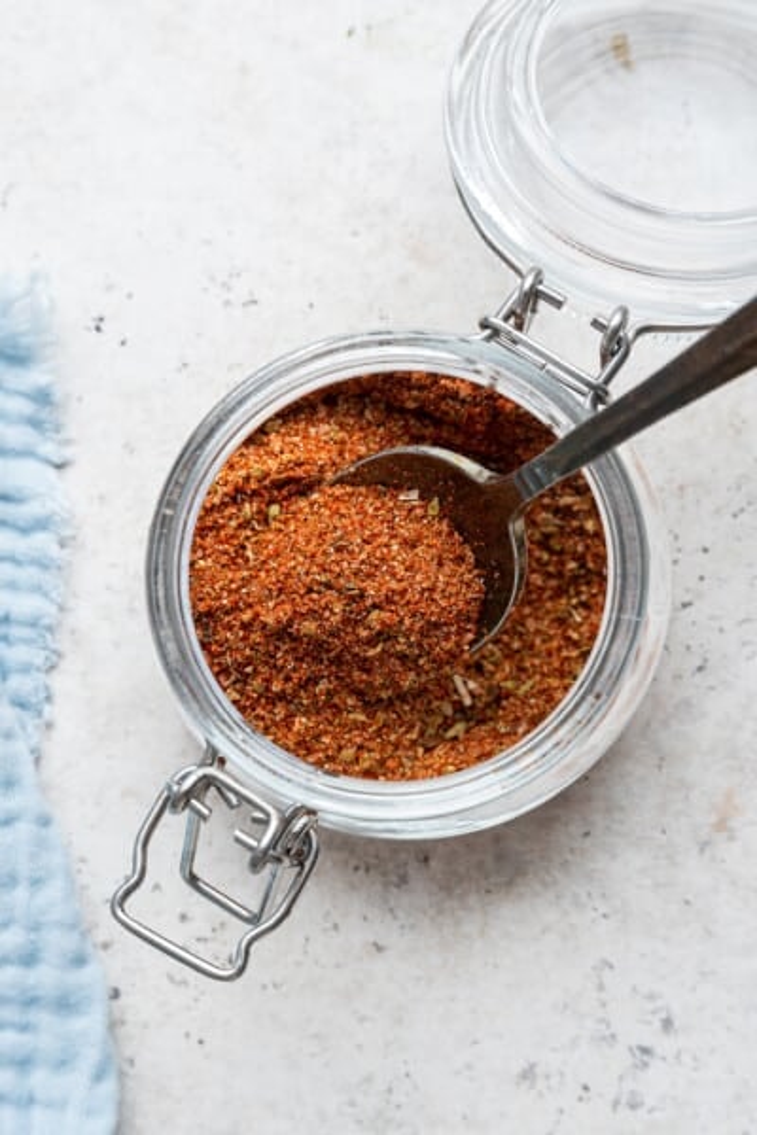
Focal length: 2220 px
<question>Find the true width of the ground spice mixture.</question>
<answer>0.069 metres</answer>
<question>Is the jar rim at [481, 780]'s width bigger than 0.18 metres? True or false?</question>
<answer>False</answer>
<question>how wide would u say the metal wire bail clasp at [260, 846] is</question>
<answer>0.028 metres</answer>
